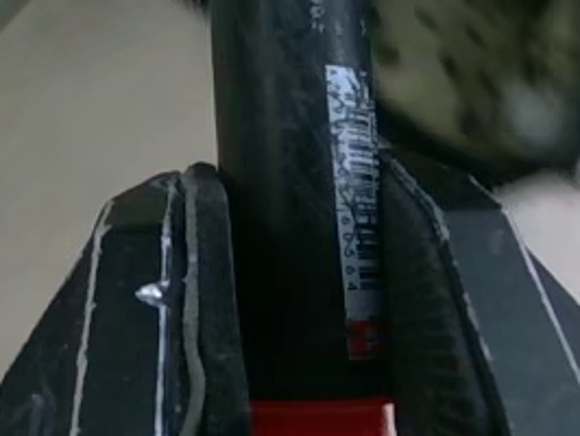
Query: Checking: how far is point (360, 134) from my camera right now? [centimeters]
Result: approximately 9 centimeters
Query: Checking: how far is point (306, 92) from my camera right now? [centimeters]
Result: approximately 9 centimeters
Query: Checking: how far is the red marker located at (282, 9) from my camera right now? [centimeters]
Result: approximately 9 centimeters
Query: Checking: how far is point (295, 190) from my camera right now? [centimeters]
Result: approximately 9 centimeters
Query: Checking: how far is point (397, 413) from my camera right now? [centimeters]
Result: approximately 9 centimeters
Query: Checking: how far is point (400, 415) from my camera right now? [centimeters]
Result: approximately 8 centimeters
